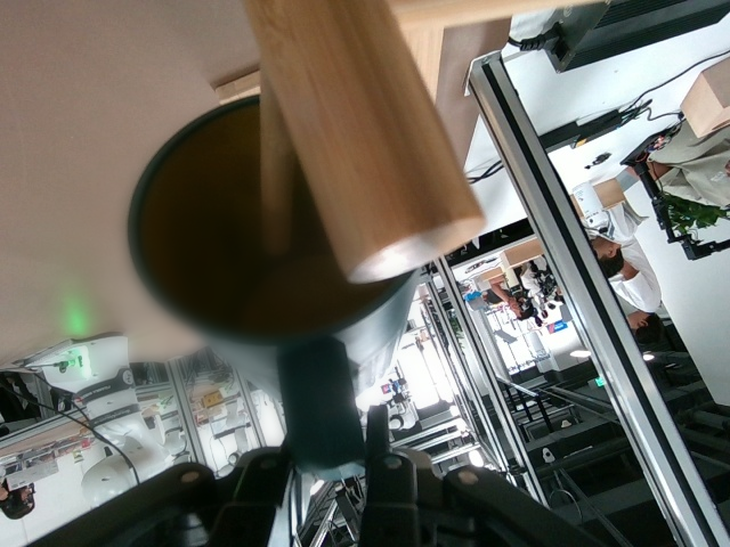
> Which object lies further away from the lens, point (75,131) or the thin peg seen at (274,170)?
point (75,131)
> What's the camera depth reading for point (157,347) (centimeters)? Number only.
149.4
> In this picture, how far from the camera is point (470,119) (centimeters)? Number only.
71.1
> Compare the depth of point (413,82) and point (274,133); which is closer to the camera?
point (413,82)
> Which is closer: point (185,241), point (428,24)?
point (428,24)
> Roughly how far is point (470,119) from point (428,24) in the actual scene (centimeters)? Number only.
68.3
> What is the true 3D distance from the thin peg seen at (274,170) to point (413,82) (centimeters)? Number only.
6.7
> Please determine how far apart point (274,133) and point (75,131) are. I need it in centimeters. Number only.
41.5
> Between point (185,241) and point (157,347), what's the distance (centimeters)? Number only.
152.9
